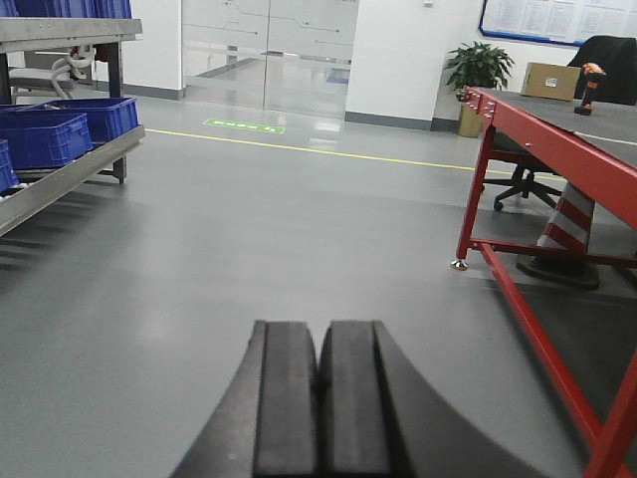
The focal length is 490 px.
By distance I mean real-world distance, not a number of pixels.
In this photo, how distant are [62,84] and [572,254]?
3.322 m

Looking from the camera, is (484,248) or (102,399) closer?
(102,399)

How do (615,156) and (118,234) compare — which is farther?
(118,234)

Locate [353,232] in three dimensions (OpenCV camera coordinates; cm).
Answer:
(16.8, 4.9, 253.3)

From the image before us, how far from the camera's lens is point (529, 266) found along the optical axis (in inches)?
90.95

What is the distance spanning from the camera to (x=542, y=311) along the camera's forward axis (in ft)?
6.540

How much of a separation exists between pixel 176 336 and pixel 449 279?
118.5cm

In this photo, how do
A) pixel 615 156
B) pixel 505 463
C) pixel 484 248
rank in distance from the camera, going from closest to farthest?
pixel 505 463 < pixel 615 156 < pixel 484 248

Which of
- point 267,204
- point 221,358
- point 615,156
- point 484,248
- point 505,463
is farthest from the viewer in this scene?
point 267,204

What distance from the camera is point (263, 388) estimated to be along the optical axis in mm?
95

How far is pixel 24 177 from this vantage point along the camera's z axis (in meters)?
1.841

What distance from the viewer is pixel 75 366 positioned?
140.9 centimetres

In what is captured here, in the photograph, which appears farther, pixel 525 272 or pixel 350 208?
pixel 350 208

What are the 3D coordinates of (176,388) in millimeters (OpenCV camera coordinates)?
(-402, 461, 1373)

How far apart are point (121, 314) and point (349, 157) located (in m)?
2.561

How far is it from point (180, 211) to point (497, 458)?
102.21 inches

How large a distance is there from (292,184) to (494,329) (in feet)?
5.559

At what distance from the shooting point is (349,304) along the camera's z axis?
6.163ft

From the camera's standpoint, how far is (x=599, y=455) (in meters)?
1.025

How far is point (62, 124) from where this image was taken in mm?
1983

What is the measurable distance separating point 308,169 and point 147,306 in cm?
196.9

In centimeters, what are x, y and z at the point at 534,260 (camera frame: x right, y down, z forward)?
(101.1, 17.7, 234.9)

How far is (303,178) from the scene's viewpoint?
3.296 metres
